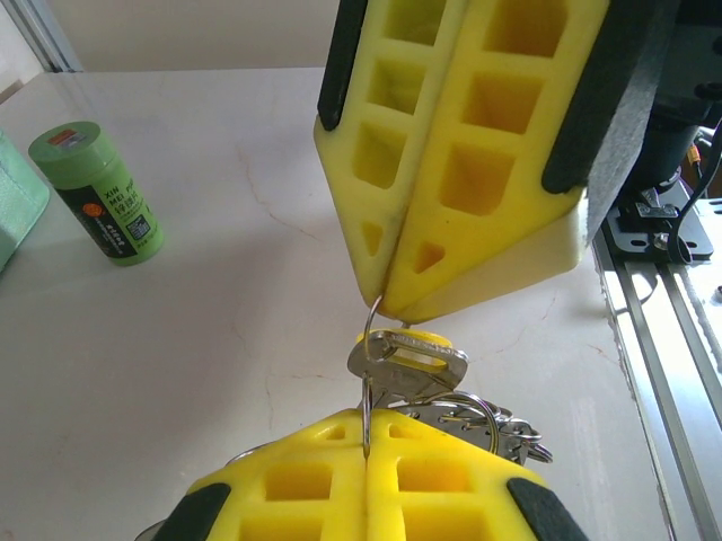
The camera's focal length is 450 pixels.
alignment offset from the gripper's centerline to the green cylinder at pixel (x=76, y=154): left: 19 cm / up: 1 cm
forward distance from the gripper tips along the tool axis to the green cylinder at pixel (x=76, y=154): 23 cm
